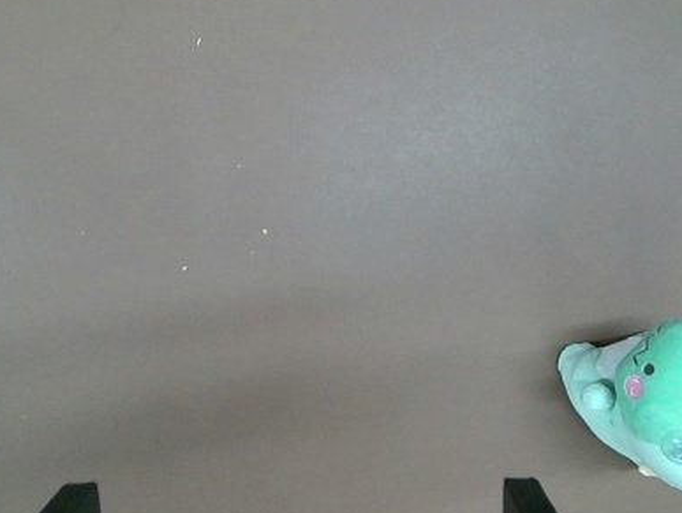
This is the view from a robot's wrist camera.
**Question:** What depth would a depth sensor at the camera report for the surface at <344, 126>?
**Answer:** About 0.610 metres.

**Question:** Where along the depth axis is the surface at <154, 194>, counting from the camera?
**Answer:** About 0.618 metres.

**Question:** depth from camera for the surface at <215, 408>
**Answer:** About 0.634 metres.

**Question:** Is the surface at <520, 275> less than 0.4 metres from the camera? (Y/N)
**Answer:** N.

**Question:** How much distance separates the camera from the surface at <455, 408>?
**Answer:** About 0.629 metres.

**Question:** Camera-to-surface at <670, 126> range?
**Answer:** About 0.603 metres.

